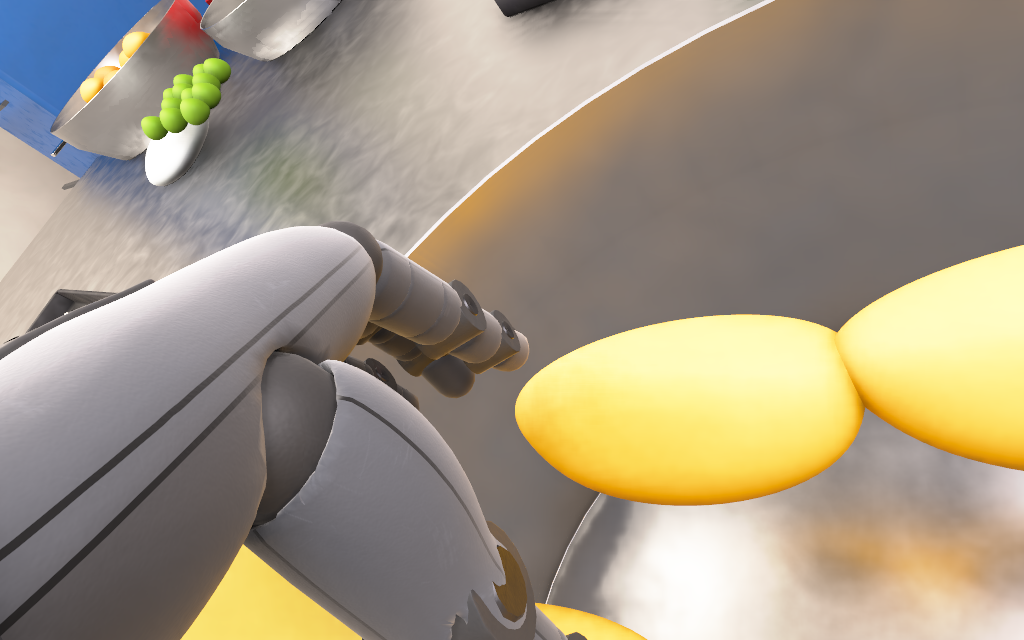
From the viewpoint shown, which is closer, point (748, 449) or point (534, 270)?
point (748, 449)

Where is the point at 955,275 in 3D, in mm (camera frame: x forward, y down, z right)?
(174, -13, 126)

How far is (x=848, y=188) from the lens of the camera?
0.311m

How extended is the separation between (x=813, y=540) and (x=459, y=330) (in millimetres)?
253

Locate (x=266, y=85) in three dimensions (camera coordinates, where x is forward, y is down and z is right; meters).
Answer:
(1.392, -0.535, -0.560)

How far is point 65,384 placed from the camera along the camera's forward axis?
6.2 centimetres

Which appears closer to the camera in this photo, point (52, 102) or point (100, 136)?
point (100, 136)

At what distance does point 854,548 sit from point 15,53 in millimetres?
2488

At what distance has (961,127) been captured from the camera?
0.274m

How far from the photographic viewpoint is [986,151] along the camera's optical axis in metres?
0.275

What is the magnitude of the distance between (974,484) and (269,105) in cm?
135.6

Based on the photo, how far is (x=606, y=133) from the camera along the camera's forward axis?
0.989 feet

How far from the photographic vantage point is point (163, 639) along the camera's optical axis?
0.062 m

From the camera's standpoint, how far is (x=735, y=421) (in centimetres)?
18.9

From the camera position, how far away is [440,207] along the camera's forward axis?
2.306 feet

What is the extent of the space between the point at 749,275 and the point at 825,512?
0.134 m

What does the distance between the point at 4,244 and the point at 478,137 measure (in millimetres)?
3113

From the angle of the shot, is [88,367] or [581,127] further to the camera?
[581,127]

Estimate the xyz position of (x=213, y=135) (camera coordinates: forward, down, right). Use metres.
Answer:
(1.428, -0.432, -0.699)

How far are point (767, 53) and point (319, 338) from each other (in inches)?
10.04

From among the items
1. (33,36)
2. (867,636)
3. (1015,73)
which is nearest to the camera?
(1015,73)

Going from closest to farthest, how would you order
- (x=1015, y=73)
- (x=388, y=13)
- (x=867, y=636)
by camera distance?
(x=1015, y=73)
(x=867, y=636)
(x=388, y=13)

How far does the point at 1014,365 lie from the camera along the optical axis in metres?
0.154
